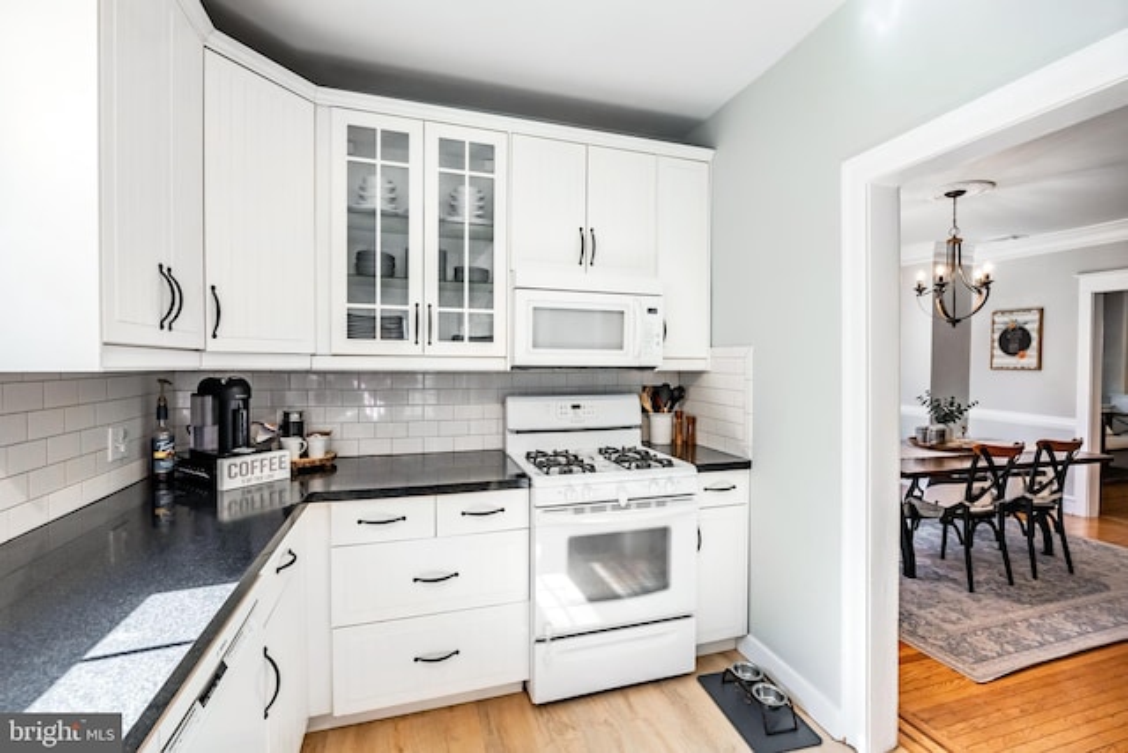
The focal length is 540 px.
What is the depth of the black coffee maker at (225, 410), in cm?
207.2
